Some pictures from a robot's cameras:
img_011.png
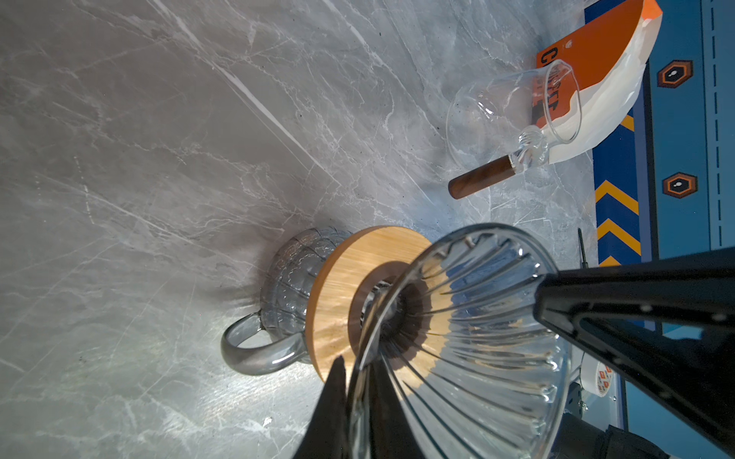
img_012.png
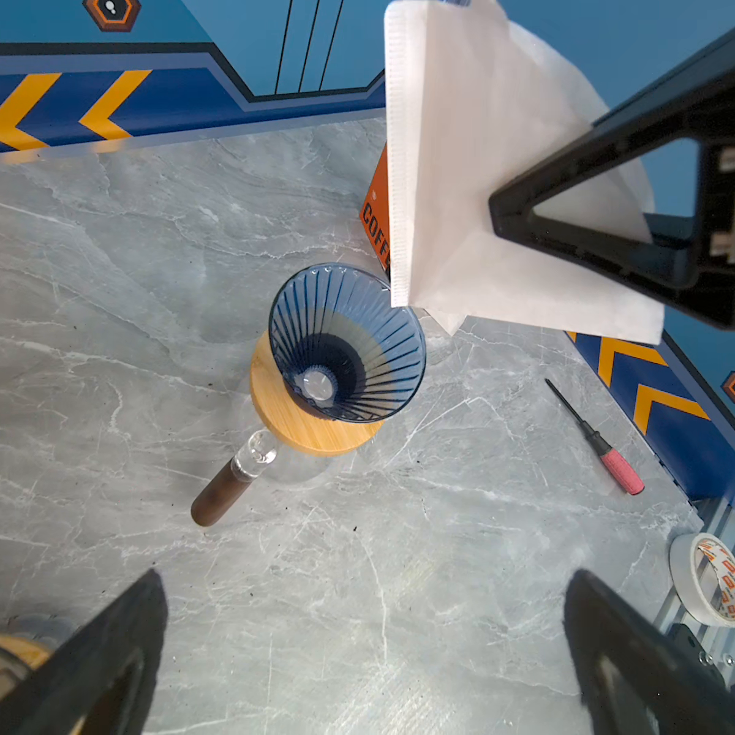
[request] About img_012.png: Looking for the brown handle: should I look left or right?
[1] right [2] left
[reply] 2
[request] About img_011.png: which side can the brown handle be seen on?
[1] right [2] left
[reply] 1
